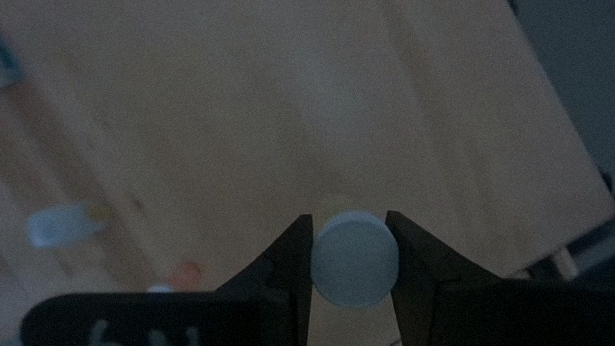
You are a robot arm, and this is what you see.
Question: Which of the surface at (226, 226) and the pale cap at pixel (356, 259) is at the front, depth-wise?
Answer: the pale cap at pixel (356, 259)

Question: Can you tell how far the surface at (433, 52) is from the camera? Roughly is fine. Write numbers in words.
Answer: one hundred fifty-four millimetres

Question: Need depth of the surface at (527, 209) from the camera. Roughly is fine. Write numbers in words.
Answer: one hundred fifty-nine millimetres

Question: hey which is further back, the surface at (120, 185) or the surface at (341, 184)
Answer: the surface at (120, 185)

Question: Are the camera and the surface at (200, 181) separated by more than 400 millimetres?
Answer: no

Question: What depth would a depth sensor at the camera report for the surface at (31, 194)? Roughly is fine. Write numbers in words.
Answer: three hundred six millimetres

